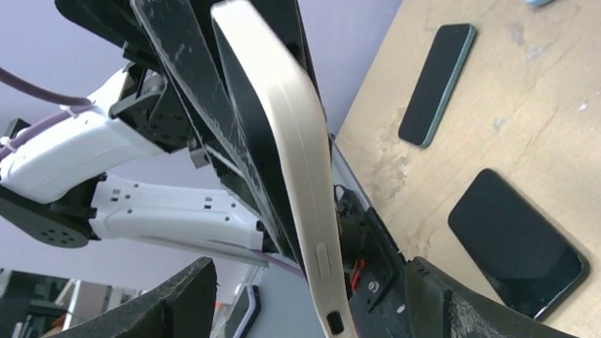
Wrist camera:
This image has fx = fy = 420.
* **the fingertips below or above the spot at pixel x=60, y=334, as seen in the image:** Above.
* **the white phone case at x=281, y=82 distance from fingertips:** 7.1 cm.
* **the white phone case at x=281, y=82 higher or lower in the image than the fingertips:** Higher.
